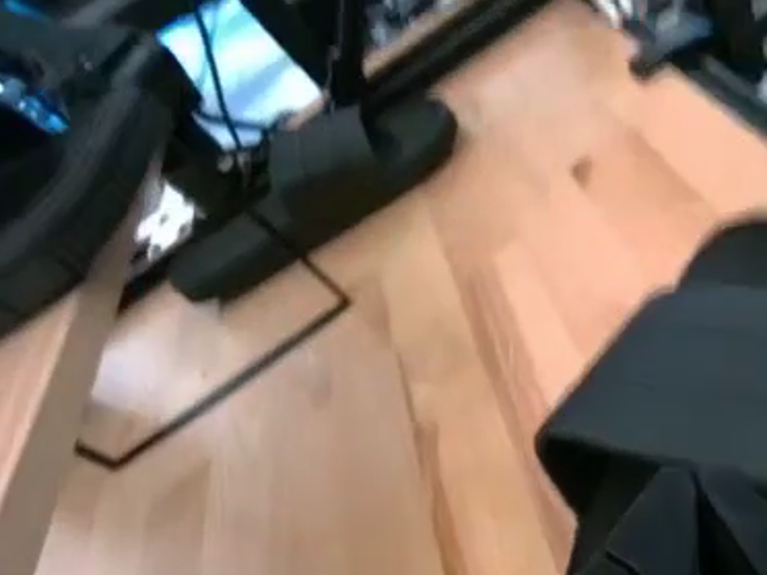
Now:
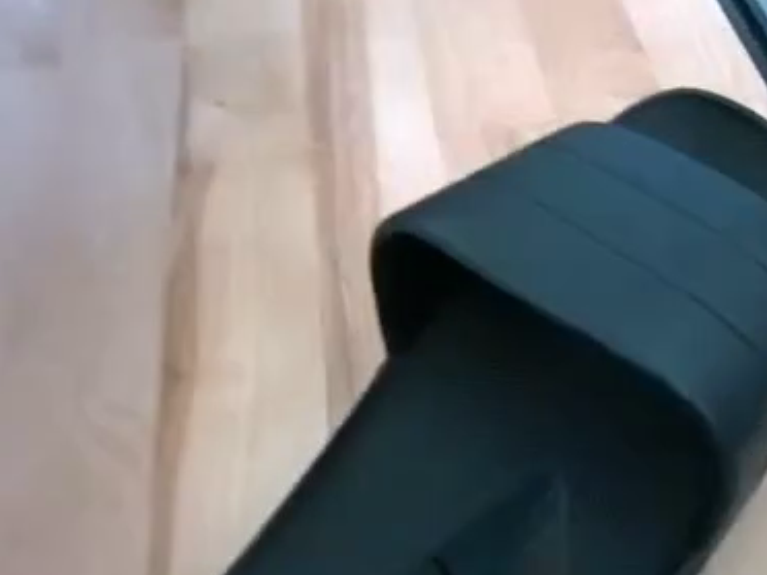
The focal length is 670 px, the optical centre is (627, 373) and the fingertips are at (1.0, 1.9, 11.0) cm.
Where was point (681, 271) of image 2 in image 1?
[752, 386]
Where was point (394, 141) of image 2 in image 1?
[542, 355]
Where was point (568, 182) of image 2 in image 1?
[652, 355]
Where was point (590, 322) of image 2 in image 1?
[694, 454]
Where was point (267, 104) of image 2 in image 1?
[454, 365]
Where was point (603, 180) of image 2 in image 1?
[678, 340]
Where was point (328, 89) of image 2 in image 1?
[490, 337]
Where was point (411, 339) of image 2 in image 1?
[586, 506]
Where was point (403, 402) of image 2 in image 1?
[594, 551]
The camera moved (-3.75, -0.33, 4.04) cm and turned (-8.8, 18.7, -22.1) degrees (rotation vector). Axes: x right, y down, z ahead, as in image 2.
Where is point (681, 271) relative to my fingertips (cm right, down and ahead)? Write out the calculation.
In image 1: (752, 386)
Lens distortion: small
Corrected for the turn = (752, 386) rotated by (8.8, -18.7, 22.1) degrees = (542, 289)
Disparity in x = 542 - 681 = -139 px
Pixels from centre = 542 - 627 = -85 px
Depth = (focal length * move right - pixels from centre * move ahead) / disparity = (670 * (-3.75) - (-85) * 4.04) / (-139) = (-2512.5 - (-343.4)) / (-139) = -2169.1 / (-139) = 15.6 cm
Right of the camera = (x - centre x) * depth / focal length = (681 - 627) * 15.6 / 670 = 1.3 cm
Down from the camera = (y - centre y) * depth / focal length = (271 - 373) * 15.6 / 670 = -2.4 cm
From the fingertips = (right, down, depth) - fingertips = (1.3, -2.4, 15.6) - (1.0, 1.9, 11.0) = (0.3, -4.3, 4.6) cm
Would closing now pinch that exact spot? no
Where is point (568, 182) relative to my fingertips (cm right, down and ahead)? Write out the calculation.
In image 1: (652, 355)
Lens distortion: small
Corrected for the turn = (652, 355) rotated by (8.8, -18.7, 22.1) degrees = (458, 217)
Disparity in x = 458 - 568 = -110 px
Pixels from centre = 458 - 627 = -169 px
Depth = (focal length * move right - pixels from centre * move ahead) / disparity = (670 * (-3.75) - (-169) * 4.04) / (-110) = (-2512.5 - (-682.76)) / (-110) = -1829.74 / (-110) = 16.6 cm
Right of the camera = (x - centre x) * depth / focal length = (568 - 627) * 16.6 / 670 = -1.5 cm
Down from the camera = (y - centre y) * depth / focal length = (182 - 373) * 16.6 / 670 = -4.7 cm
From the fingertips = (right, down, depth) - fingertips = (-1.5, -4.7, 16.6) - (1.0, 1.9, 11.0) = (-2.5, -6.6, 5.6) cm
Would closing now pinch that exact spot? no
